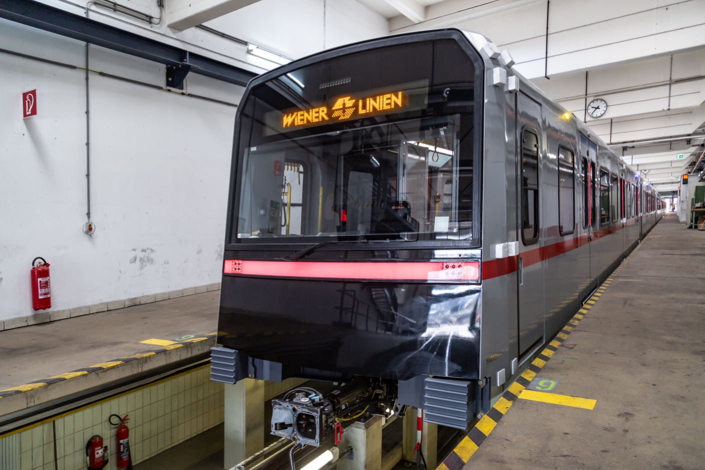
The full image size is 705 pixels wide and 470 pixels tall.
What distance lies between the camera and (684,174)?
30031mm

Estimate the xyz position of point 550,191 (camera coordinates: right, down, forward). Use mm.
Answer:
(1764, -390, 4191)

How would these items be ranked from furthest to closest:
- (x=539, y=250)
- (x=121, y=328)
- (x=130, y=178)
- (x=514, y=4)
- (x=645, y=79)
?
1. (x=645, y=79)
2. (x=514, y=4)
3. (x=130, y=178)
4. (x=121, y=328)
5. (x=539, y=250)

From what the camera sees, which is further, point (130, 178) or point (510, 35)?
point (510, 35)

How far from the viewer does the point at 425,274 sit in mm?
2686

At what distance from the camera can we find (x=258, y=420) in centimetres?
529

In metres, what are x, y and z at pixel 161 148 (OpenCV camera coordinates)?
(-2.98, -1.35, 7.34)

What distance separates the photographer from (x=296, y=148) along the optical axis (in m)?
3.33

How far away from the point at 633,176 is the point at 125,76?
42.7 feet

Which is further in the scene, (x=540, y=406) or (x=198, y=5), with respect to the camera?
(x=198, y=5)

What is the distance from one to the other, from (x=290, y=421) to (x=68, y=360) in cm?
266

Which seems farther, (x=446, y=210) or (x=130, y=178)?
(x=130, y=178)

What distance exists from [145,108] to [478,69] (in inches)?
233

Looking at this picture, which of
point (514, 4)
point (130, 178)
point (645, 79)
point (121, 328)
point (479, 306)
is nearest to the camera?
point (479, 306)

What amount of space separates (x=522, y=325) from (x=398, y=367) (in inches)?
44.0

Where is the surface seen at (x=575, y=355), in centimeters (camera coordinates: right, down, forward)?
(187, 101, 394)

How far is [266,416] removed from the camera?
748cm

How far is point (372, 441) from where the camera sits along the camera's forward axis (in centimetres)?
502

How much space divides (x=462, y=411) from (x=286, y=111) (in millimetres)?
2282

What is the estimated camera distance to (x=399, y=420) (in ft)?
25.0

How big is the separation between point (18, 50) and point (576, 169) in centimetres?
678

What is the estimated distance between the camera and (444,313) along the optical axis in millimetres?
2643

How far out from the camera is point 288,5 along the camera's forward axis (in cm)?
896
